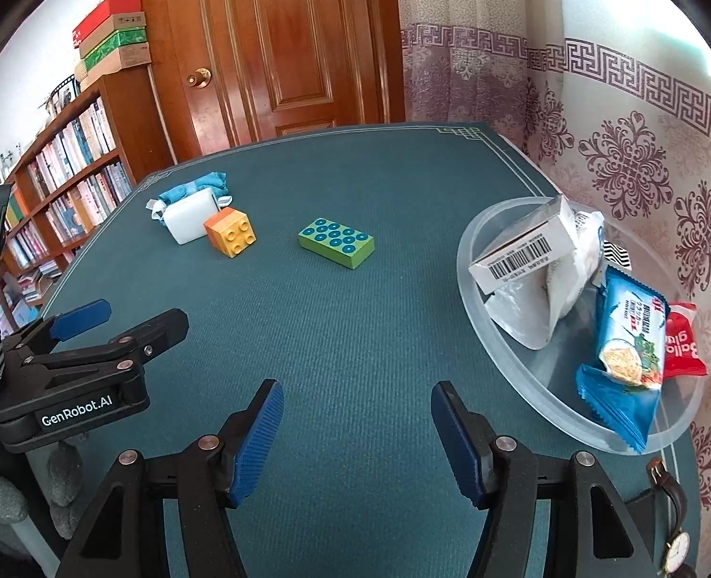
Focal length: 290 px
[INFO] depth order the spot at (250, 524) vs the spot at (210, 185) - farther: The spot at (210, 185)
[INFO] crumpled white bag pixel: (559, 290)
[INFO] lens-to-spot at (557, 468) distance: 0.06 meters
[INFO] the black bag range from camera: Not in view
